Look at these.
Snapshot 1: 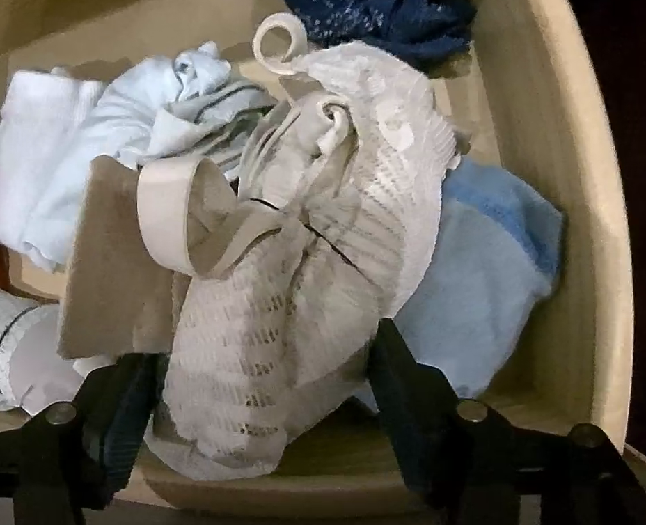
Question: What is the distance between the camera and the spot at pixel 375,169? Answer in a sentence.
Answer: The distance between the camera and the spot at pixel 375,169 comes out to 0.125 m.

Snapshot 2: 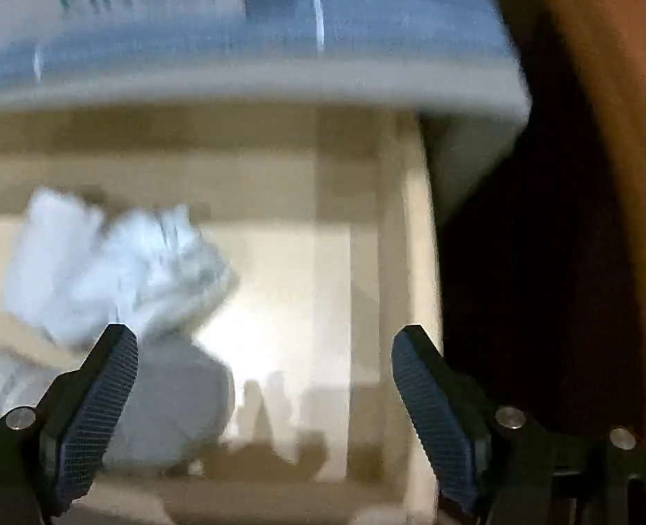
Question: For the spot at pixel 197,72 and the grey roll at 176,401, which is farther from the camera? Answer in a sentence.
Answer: In this photo, of the spot at pixel 197,72 and the grey roll at 176,401, the more distant one is the grey roll at 176,401.

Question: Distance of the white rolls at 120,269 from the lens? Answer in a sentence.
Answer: The z-distance from the camera to the white rolls at 120,269 is 0.225 m.

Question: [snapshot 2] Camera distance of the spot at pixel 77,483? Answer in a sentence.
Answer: Relative to the camera, the spot at pixel 77,483 sits at a depth of 0.065 m.

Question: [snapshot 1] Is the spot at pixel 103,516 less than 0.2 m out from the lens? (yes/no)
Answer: Yes

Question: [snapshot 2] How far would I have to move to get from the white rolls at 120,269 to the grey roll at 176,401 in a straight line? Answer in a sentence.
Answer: The distance separating the white rolls at 120,269 and the grey roll at 176,401 is roughly 0.082 m.

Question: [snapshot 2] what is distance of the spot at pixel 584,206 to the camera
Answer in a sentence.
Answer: The z-distance from the camera to the spot at pixel 584,206 is 0.237 m.

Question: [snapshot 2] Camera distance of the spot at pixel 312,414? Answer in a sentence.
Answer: The camera sees the spot at pixel 312,414 at a depth of 0.259 m.

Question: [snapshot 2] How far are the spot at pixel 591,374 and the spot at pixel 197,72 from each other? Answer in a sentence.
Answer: The actual distance between the spot at pixel 591,374 and the spot at pixel 197,72 is close to 0.265 m.

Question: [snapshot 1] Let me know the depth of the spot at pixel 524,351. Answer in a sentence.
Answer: Relative to the camera, the spot at pixel 524,351 sits at a depth of 0.174 m.

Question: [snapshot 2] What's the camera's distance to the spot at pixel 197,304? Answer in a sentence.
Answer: In camera coordinates, the spot at pixel 197,304 has a depth of 0.240 m.

